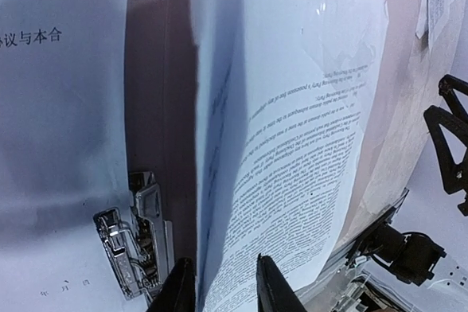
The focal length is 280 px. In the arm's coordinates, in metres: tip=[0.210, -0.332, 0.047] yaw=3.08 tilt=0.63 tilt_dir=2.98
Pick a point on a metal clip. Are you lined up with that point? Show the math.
Metal clip: pixel (138, 247)
Where the gripper would land if lowered vertically: (172, 207)
Error right in the picture ≈ -0.021 m
Error up in the picture ≈ -0.013 m
Picture right, in the arm's axes = (cos(yaw), sin(yaw)) = (cos(3.08), sin(3.08)) = (-0.998, 0.062)
Picture up, in the arm's axes = (-sin(yaw), cos(yaw)) = (-0.062, -0.998)
Move = error right * picture right + error up * picture up = -0.021 * (-0.998, 0.062) + (-0.013) * (-0.062, -0.998) = (0.022, 0.012) m
Target = tip + move = (0.210, -0.332) + (0.022, 0.012) = (0.232, -0.320) m
Distance to move = sqrt(0.022^2 + 0.012^2) = 0.025 m
Lined up (within 0.02 m)? 0.025 >= 0.02, so no
